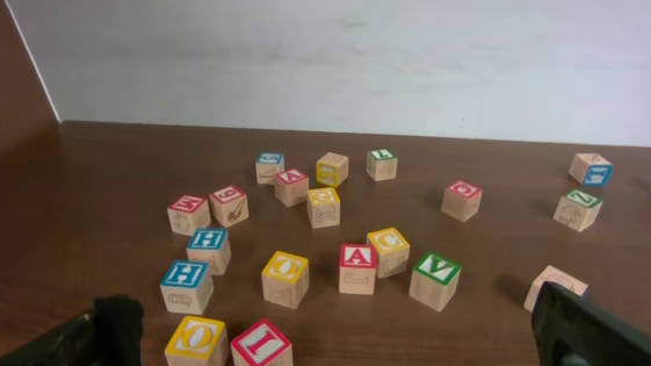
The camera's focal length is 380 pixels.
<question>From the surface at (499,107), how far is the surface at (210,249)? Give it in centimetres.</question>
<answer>48.1 cm</answer>
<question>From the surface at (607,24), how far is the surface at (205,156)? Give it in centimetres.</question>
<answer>59.0 cm</answer>
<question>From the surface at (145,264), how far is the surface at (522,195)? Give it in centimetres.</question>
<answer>43.4 cm</answer>
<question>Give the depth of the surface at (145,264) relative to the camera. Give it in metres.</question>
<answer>0.358 m</answer>
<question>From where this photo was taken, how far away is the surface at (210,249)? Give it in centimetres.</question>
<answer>33.2 cm</answer>
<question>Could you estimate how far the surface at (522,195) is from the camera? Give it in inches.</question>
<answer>18.3 in</answer>
